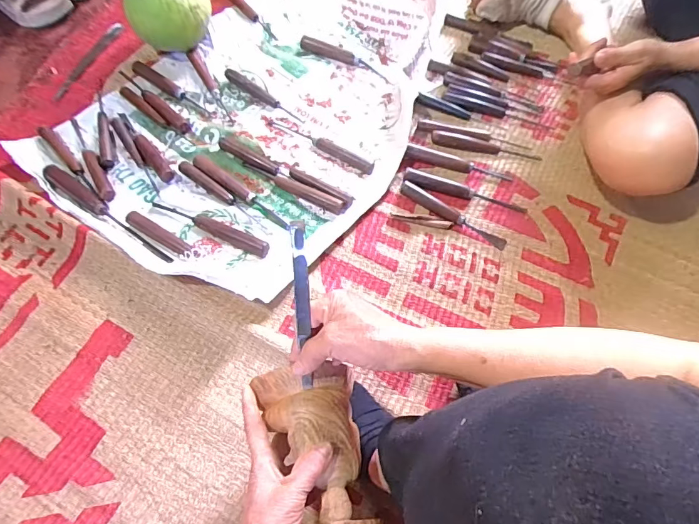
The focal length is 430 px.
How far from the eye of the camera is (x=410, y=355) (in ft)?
1.16

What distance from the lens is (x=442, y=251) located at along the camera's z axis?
24.55 inches

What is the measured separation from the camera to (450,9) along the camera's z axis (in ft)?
2.62

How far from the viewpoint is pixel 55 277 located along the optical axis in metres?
0.56

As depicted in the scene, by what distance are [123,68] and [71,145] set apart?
15.8 cm

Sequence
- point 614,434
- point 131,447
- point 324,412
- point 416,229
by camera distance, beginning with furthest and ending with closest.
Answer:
point 416,229
point 131,447
point 324,412
point 614,434

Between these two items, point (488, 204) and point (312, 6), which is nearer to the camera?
point (488, 204)

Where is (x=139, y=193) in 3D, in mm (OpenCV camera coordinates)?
(-308, -100, 633)

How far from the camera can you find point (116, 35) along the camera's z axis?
29.76 inches

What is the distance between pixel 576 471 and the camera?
12.8cm

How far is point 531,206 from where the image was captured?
649 millimetres

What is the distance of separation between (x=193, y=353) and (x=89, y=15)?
25.91 inches

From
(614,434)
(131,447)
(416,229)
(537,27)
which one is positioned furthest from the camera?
(537,27)

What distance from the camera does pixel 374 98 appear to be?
2.381ft

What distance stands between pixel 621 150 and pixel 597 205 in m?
0.12

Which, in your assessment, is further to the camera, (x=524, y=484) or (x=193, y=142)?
(x=193, y=142)

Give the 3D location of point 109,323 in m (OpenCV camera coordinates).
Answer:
(-0.315, 0.080, 0.564)

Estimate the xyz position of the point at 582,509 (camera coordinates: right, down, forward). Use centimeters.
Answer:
(6.6, 7.0, 12.2)

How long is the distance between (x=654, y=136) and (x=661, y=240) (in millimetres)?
172

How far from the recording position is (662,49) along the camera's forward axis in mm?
550

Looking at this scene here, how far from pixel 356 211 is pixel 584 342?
38.9cm

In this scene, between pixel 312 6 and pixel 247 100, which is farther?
pixel 312 6

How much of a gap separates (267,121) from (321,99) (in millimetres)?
98
